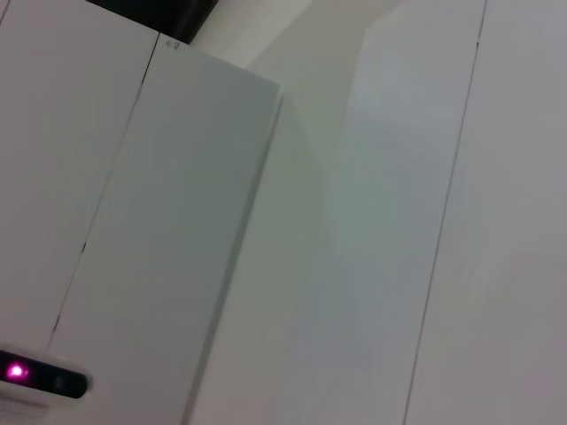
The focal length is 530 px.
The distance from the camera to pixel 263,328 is 107.7 cm.
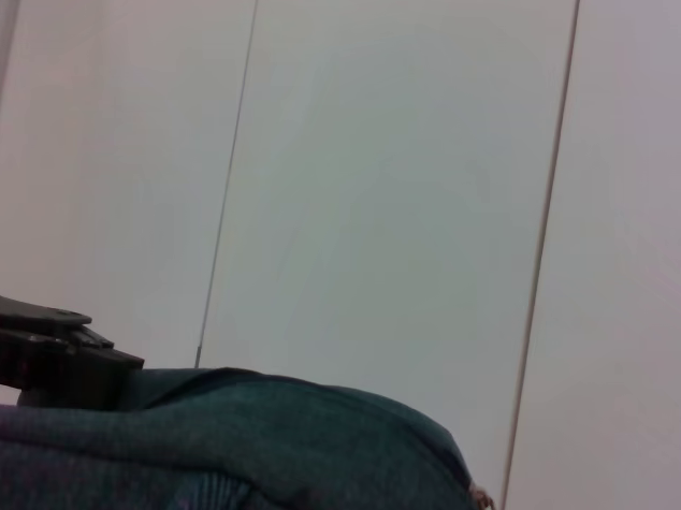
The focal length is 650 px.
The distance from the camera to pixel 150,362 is 74.8 cm.
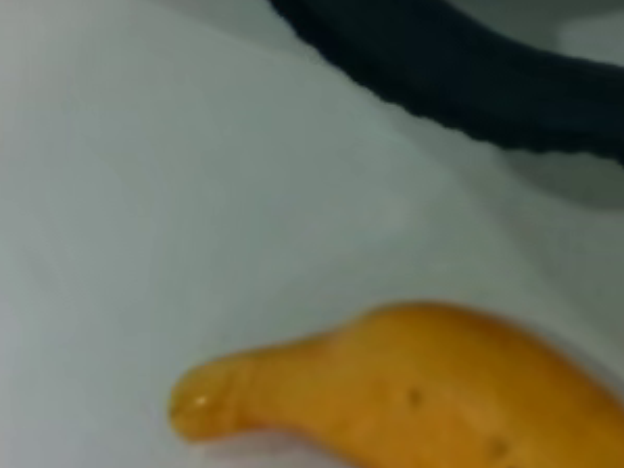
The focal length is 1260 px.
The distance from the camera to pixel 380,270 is 24.8 cm.
